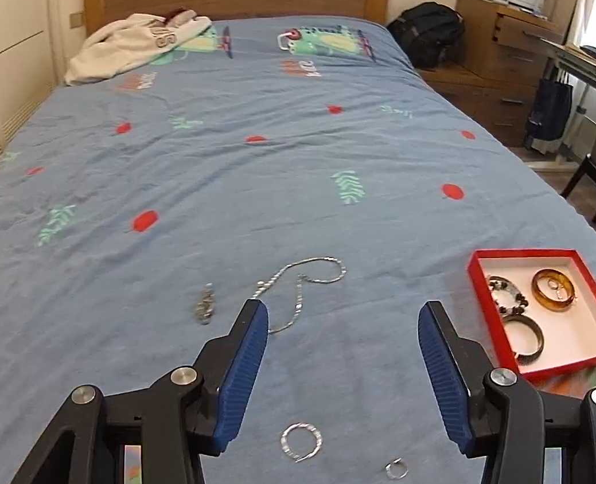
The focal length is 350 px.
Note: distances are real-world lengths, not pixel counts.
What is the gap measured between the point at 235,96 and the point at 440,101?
652 mm

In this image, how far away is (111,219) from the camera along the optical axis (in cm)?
52.8

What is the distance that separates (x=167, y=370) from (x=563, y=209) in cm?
76.9

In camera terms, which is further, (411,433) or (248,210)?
(248,210)

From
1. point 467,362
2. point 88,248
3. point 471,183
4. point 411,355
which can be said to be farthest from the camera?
point 471,183

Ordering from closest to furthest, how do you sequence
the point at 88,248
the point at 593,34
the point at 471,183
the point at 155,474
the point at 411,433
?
1. the point at 155,474
2. the point at 411,433
3. the point at 88,248
4. the point at 471,183
5. the point at 593,34

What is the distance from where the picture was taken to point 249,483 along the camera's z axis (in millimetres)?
284

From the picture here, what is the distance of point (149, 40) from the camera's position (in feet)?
3.603

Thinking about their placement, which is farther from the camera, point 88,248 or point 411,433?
point 88,248

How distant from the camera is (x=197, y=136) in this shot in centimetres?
72.7

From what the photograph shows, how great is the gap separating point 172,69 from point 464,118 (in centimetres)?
98.1

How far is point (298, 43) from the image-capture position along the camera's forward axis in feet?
3.948

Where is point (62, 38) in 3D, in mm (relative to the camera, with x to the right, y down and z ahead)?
(-1312, -1036, 1349)

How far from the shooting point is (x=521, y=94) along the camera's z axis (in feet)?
5.174

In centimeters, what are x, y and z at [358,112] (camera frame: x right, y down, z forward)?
(15.1, -33.2, 85.1)

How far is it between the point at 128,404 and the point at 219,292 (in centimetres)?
37.4

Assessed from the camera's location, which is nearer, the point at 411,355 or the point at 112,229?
the point at 411,355

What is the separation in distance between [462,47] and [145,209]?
1855 mm

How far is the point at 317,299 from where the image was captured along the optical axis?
1.431 ft

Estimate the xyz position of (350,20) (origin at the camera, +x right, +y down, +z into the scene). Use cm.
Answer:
(21.1, -98.3, 133.7)

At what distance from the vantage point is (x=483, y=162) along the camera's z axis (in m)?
0.713

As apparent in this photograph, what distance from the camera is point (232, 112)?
821 millimetres

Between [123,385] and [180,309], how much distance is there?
12.2 centimetres
